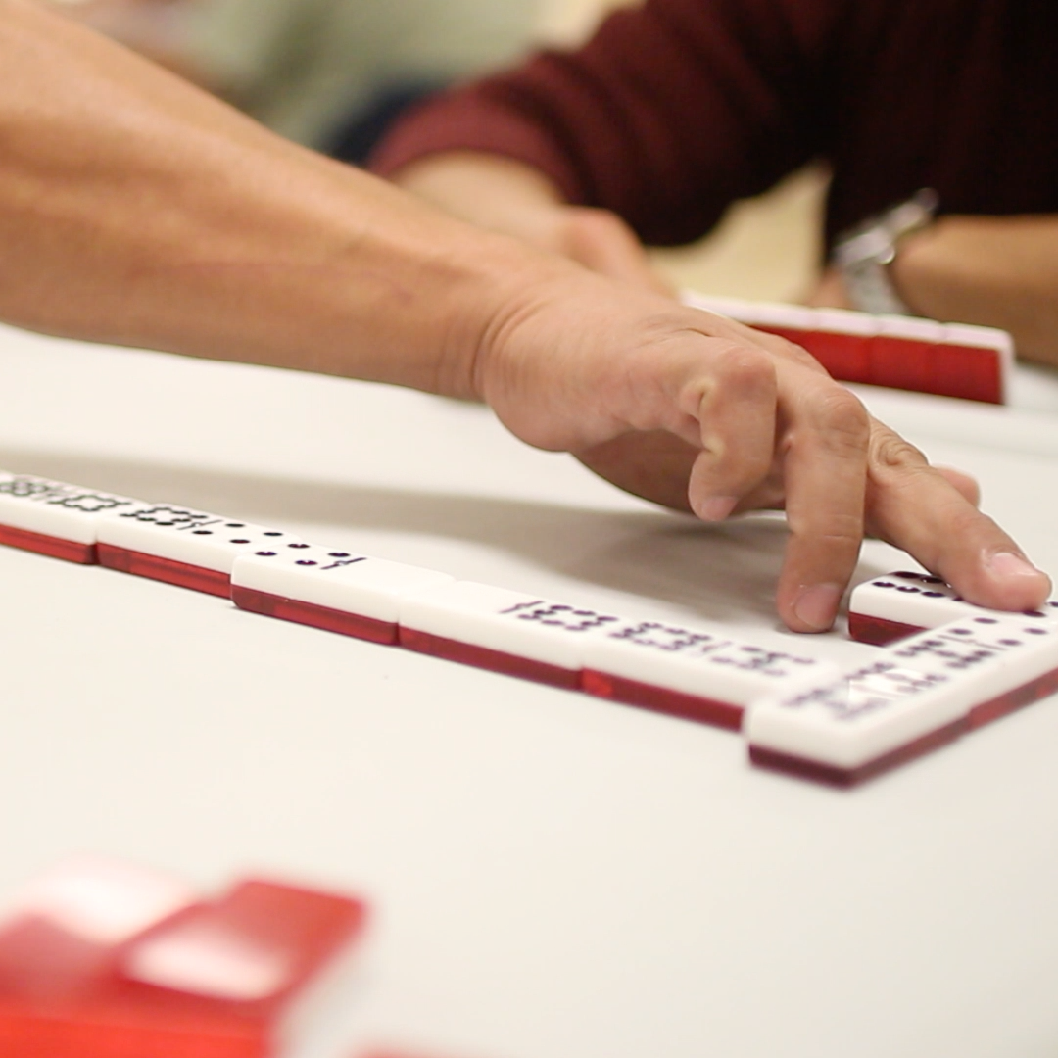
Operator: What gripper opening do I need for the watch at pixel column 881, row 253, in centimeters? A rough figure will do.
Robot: 4 centimeters
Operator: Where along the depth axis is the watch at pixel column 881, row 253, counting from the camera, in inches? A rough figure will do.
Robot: 28 inches
